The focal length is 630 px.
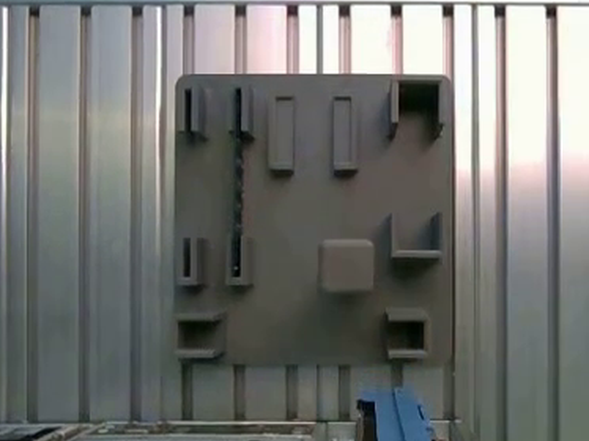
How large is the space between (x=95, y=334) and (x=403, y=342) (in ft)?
0.765

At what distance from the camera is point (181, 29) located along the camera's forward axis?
50.1cm

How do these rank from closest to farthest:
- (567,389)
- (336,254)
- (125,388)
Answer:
(336,254), (567,389), (125,388)

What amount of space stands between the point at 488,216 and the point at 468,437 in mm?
165

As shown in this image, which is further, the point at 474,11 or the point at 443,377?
the point at 474,11

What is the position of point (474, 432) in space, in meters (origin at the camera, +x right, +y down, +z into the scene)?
(0.135, 0.159, 0.445)

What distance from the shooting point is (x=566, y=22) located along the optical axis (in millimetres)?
472

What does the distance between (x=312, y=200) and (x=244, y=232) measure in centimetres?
5.5

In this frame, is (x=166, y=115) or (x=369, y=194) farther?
(x=166, y=115)

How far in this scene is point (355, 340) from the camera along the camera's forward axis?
1.498 feet

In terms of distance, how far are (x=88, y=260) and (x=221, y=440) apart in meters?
0.178

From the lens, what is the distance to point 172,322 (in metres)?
0.478

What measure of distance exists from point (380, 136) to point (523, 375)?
210 mm

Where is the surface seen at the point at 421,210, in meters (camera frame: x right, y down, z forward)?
(0.095, -0.007, 0.461)

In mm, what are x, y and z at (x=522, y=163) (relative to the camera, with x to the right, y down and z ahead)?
(173, -44, 463)

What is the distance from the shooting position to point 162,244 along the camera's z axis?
0.486 metres

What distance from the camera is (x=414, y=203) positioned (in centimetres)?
46.2

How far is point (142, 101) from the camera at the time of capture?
50.0cm

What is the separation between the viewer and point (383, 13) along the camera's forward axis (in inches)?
19.18

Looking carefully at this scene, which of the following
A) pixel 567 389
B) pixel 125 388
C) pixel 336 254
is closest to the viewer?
pixel 336 254

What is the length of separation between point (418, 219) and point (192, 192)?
169 mm

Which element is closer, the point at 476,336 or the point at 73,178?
the point at 476,336

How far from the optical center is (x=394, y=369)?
1.495 feet
